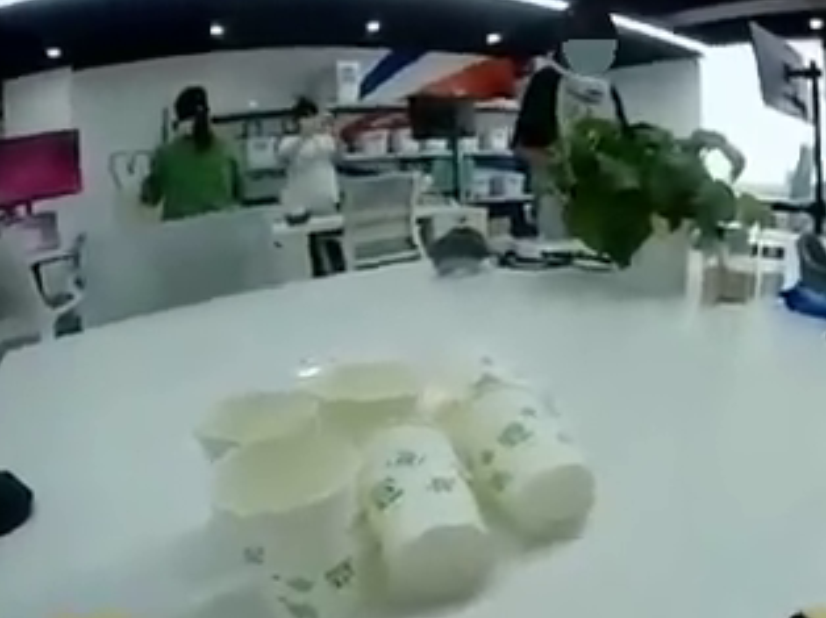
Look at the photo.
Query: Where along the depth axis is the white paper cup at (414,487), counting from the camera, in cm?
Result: ~27.4 centimeters
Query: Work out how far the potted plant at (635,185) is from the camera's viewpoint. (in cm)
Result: ~79.9 centimeters
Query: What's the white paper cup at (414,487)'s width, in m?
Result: ~0.052 meters
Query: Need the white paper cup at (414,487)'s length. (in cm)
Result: ~9.7 centimeters
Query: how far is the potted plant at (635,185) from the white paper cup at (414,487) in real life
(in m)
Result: ~0.684 meters
